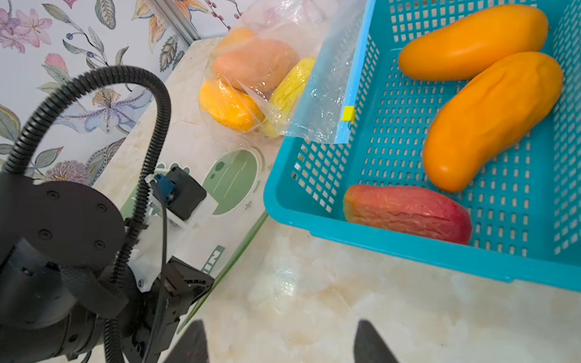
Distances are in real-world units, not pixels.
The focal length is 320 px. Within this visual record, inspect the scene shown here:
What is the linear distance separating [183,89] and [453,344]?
2.151ft

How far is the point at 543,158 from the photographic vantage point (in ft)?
1.033

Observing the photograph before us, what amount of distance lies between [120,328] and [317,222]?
17.0 centimetres

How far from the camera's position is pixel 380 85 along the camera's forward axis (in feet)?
1.472

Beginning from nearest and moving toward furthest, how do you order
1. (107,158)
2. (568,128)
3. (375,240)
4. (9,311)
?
(9,311) → (375,240) → (568,128) → (107,158)

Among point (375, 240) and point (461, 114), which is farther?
point (461, 114)

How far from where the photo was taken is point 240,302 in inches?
15.34

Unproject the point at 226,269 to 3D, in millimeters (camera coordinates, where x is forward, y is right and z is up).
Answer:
(422, -84, -105)

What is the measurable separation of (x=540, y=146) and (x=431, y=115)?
0.113 m

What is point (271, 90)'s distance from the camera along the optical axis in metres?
0.420

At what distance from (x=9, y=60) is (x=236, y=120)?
0.490 m

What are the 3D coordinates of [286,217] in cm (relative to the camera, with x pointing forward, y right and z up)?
(29.3, -0.4, -2.9)

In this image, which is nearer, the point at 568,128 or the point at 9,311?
the point at 9,311

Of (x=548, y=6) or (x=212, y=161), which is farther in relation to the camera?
(x=212, y=161)

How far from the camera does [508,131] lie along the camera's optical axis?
302 millimetres

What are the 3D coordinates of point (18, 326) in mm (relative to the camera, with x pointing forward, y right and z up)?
(171, -144, -71)

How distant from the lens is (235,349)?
14.33 inches

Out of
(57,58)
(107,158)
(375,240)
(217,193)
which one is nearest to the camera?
(375,240)

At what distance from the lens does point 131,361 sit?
25.6 centimetres

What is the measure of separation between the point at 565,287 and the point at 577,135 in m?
0.142

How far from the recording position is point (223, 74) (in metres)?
0.402

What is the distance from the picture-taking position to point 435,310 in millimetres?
303

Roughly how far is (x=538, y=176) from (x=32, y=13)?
83.1 centimetres
